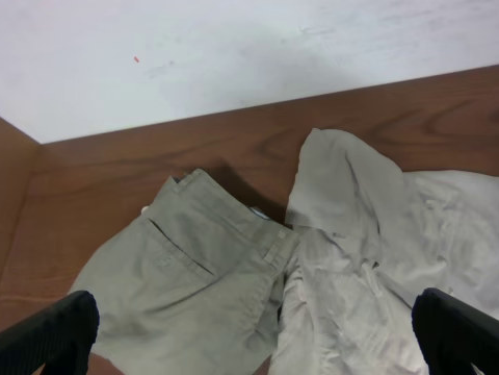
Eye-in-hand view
- forward reach from the gripper tips to the cloth at column 183, row 279: 260 millimetres
- the cloth at column 183, row 279 lateral displacement from the gripper axis: 91 millimetres left
